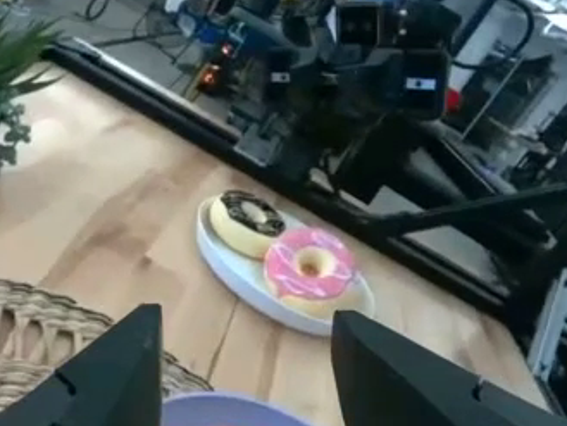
<question>Lateral offset, tool tip to the lilac plate at (x=197, y=411)?</question>
<answer>1.5 centimeters to the left.</answer>
<question>Sideways, where's the pink-iced donut at (x=309, y=257) compared to the fingertips?</question>
<answer>8.0 centimeters to the right.</answer>
<question>The white plate at (x=236, y=269) within 70 centimeters of the fingers' ends?</question>
<answer>Yes.</answer>
<question>Q: how far are the fingertips from the pale iced donut at (x=247, y=223)?</question>
<answer>38.1 centimeters.</answer>
<question>In this picture, how far from the camera is the pink-iced donut at (x=309, y=257)?</question>
<answer>49.3 centimeters.</answer>
<question>Please tell me the depth of the lilac plate at (x=197, y=411) as seen from the camera.</question>
<answer>28.9 centimeters.</answer>
<question>How far do you have to raise or lower the gripper, in its own frame, to point straight at the lilac plate at (x=197, y=411)?</question>
<answer>12.8 centimeters down.</answer>
